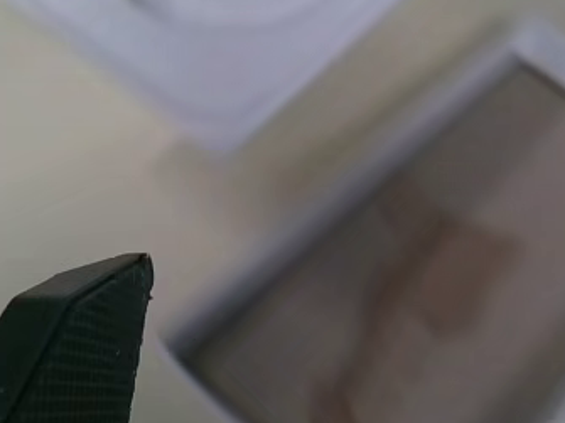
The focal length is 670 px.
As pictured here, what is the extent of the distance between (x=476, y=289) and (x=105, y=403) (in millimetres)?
128

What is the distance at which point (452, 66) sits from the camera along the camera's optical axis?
223 mm

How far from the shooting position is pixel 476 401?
16.6 cm

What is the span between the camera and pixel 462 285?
0.605 feet

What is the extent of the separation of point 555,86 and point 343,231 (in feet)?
0.304

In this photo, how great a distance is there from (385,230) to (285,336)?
0.044m

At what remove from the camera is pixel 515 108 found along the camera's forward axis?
21.5cm

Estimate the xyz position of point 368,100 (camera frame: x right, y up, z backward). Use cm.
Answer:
(2.8, 3.6, -21.6)

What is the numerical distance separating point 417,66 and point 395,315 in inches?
3.52

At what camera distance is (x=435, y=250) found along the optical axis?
190mm

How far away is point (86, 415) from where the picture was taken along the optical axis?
7.5 cm

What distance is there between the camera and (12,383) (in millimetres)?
65

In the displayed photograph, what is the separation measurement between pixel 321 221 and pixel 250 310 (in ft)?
0.112

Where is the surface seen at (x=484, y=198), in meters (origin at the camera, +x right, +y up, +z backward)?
(0.062, 0.004, -0.199)

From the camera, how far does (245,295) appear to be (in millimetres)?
183

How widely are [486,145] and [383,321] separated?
6.9 cm

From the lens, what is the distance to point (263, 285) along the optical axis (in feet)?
0.604

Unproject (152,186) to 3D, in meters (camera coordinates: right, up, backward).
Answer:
(-0.038, 0.007, -0.200)
